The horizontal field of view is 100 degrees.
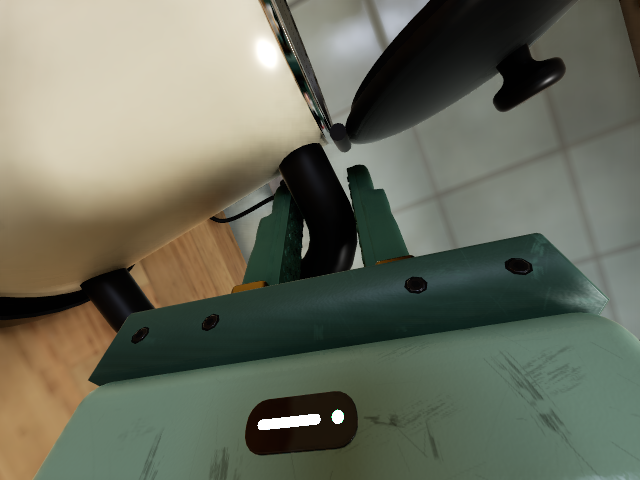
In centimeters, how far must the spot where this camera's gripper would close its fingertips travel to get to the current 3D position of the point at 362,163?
24.1

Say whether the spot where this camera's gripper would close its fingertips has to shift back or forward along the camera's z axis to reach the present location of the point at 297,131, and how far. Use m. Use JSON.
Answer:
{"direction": "back", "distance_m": 0.041}

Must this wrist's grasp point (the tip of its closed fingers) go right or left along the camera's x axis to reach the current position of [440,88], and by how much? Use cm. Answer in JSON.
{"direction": "right", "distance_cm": 4.2}

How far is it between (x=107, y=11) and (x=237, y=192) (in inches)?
2.90

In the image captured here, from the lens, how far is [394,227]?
0.310ft

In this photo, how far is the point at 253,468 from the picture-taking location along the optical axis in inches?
1.62

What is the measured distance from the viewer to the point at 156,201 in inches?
4.48

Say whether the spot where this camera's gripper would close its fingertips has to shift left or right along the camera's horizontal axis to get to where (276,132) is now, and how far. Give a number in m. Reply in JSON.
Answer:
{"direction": "left", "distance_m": 0.019}

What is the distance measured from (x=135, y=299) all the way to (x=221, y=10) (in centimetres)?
15.4

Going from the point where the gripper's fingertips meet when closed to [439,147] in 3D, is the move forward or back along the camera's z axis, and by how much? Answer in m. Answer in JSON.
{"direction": "forward", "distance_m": 0.200}

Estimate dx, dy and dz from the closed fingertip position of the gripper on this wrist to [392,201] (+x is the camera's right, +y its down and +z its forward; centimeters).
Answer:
(9.8, -2.6, 22.2)

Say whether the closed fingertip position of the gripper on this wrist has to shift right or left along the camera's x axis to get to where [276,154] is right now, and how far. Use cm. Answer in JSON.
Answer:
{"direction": "left", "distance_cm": 2.1}

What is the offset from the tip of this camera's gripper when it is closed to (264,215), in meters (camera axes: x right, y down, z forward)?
(-0.087, -0.010, 0.259)

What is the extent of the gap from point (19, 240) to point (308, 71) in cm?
17.4

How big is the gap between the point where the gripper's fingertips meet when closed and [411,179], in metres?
0.25

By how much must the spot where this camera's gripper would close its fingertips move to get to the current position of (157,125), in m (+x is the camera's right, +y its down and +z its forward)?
(-0.057, -0.011, -0.060)

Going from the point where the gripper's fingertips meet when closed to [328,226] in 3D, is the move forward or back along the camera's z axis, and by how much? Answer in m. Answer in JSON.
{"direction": "back", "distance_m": 0.029}

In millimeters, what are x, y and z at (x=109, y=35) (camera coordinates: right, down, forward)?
(-60, -58, 76)

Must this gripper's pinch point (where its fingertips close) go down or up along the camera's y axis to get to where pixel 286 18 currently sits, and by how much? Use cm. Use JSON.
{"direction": "up", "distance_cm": 11.0}

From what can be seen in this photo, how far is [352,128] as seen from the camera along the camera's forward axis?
0.11 meters
